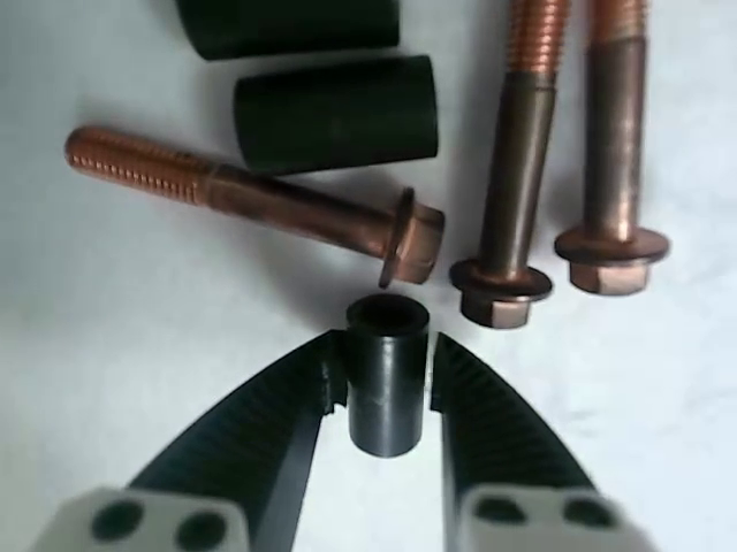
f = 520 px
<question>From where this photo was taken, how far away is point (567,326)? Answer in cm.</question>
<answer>Approximately 12.1 cm.</answer>
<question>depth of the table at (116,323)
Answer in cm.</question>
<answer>Estimated at 12.6 cm.</answer>
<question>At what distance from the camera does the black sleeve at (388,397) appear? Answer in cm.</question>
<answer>11.3 cm from the camera.</answer>
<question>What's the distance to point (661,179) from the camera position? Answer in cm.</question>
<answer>Its depth is about 10.6 cm.</answer>
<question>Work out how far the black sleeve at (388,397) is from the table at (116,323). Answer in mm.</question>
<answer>They're about 68 mm apart.</answer>
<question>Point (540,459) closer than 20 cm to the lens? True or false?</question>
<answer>true</answer>
